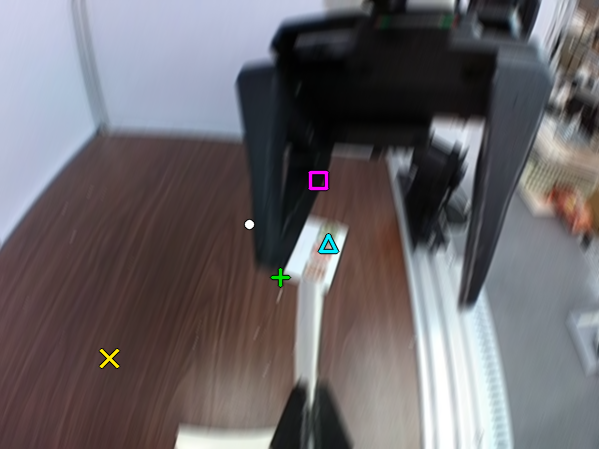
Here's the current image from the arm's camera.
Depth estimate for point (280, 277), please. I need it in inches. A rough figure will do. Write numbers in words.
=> seventeen inches
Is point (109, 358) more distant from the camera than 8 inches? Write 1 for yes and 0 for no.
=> 1
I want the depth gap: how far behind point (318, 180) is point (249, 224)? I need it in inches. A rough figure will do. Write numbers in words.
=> thirteen inches
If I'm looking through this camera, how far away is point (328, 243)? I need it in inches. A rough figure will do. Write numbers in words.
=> nineteen inches
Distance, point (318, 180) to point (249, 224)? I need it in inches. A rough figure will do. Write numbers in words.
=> fourteen inches
